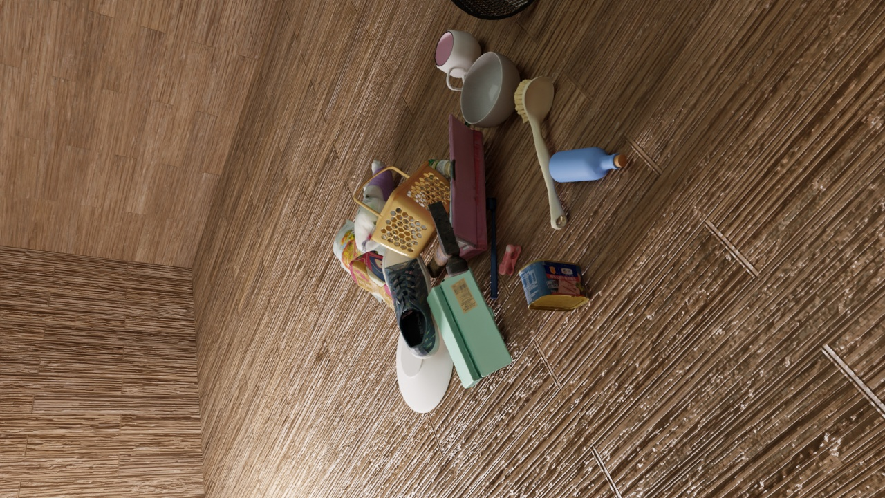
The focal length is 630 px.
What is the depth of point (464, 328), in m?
1.097
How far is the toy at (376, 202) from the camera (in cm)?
147.5
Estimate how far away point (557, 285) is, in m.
0.900
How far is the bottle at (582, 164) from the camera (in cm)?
93.6
